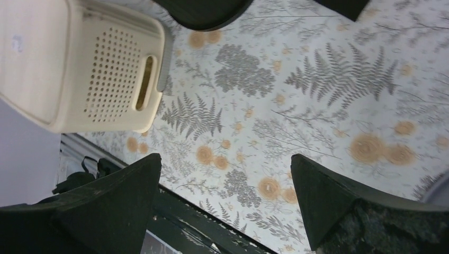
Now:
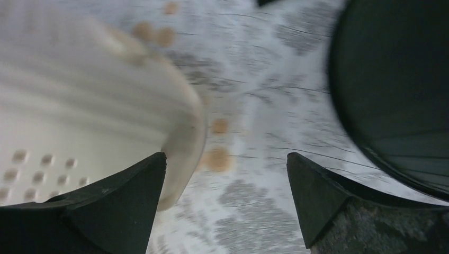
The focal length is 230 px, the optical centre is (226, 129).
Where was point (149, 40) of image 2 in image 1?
out of view
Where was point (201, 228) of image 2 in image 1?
[207, 79]
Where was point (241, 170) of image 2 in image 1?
[226, 38]
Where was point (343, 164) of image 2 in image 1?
[280, 19]
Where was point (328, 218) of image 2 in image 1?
on the gripper
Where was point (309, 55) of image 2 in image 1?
out of view
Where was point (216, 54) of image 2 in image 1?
out of view
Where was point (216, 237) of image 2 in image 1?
[215, 82]
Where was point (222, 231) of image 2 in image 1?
[218, 77]
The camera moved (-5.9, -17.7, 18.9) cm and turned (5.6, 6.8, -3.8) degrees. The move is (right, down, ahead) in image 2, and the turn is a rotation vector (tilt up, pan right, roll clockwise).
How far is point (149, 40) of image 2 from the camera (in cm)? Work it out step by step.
Match in image 1: out of view, so can't triangulate
Depth by eye ≈ 31.0 cm
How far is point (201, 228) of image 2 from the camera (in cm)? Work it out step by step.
Match in image 1: (207, 79)
Lens distortion: small
Corrected for the turn = (207, 79) rotated by (-5.6, -6.8, 3.8) degrees = (182, 99)
Disparity in y = 99 - 228 = -129 px
Pixels from centre = 99 - 129 = -30 px
Depth = (focal length · move down - pixels from centre · move ahead) / disparity = (230 · (-17.7) - (-30) · 18.9) / (-129) = (-4071 - (-567)) / (-129) = -3504 / (-129) = 27.2 cm
